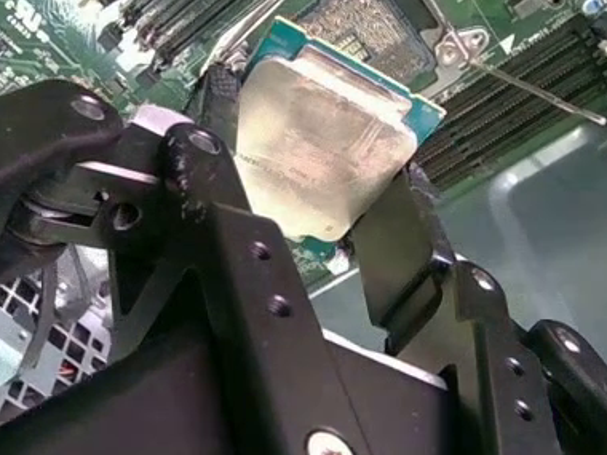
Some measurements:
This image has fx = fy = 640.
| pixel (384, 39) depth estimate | 0.250 m |
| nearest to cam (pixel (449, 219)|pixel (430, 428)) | pixel (430, 428) |
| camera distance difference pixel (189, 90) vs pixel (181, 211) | 0.165 m |
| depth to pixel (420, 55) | 0.255 m |
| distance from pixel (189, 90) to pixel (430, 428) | 0.206 m |
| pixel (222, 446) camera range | 0.067 m |
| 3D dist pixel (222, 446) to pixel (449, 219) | 0.245 m |
